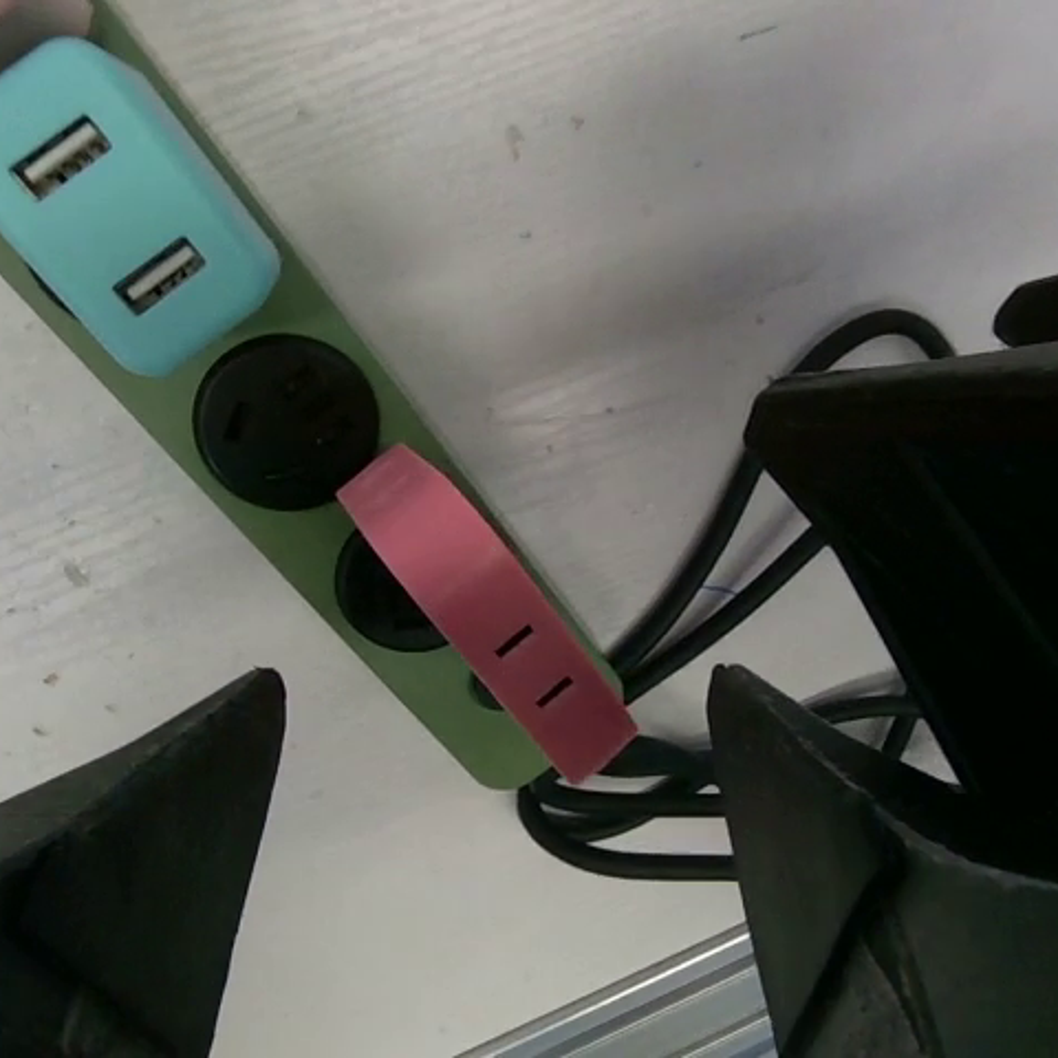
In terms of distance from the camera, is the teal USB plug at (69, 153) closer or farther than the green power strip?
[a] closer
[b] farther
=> [a]
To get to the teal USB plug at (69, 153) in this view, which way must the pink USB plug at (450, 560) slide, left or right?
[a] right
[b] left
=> [b]
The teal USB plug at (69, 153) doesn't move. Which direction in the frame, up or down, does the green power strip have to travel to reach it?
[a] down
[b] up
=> [b]
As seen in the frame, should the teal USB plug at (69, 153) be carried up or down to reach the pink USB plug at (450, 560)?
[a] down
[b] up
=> [a]
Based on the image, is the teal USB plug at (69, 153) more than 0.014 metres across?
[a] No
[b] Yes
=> [b]
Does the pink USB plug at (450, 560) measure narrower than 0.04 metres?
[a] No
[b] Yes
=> [b]
